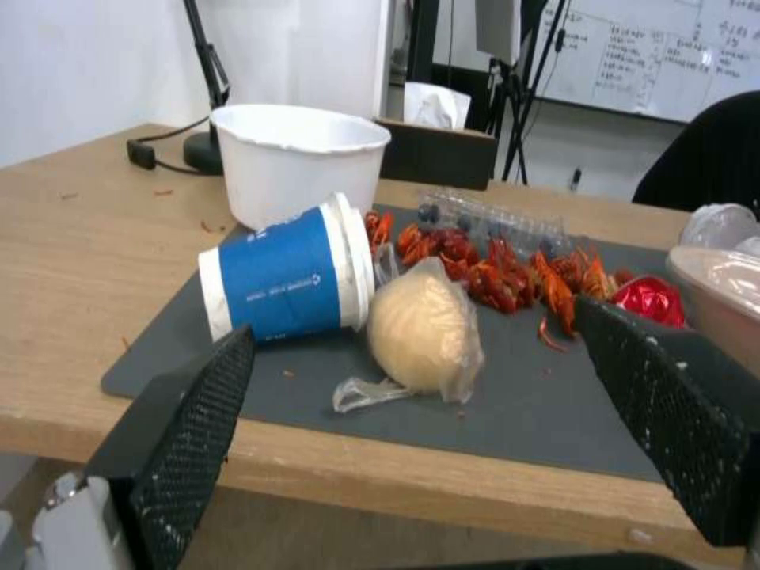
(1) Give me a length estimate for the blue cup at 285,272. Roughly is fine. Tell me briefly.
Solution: 13cm, roughly.
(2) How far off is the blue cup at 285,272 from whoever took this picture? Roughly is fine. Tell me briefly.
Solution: About 29cm.
